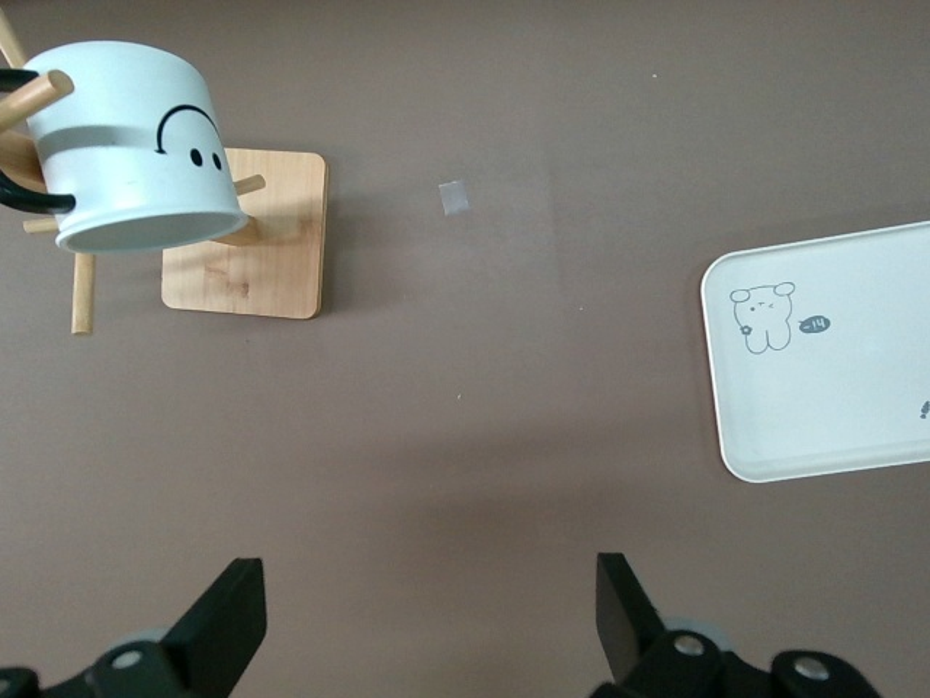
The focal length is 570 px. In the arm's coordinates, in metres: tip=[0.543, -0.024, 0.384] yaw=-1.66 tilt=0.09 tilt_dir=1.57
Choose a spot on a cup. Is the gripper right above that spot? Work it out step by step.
Cup: at (137, 175)
Going straight down, the gripper lands at: (494, 380)
Gap right in the image ~ -0.157 m
Gap up in the image ~ 0.142 m
Image right, in the arm's axes = (cos(yaw), sin(yaw)) = (cos(-1.66), sin(-1.66)) = (-0.089, -0.996)
Image up, in the arm's axes = (-sin(yaw), cos(yaw)) = (0.996, -0.089)
Move = gap right * image right + gap up * image up = -0.157 * (-0.089, -0.996) + 0.142 * (0.996, -0.089) = (0.155, 0.144) m
New position = tip + move = (0.543, -0.024) + (0.155, 0.144) = (0.698, 0.120) m
Length of the move = sqrt(0.155**2 + 0.144**2) = 0.212 m
Lined up (within 0.02 m)? 0.212 >= 0.02, so no
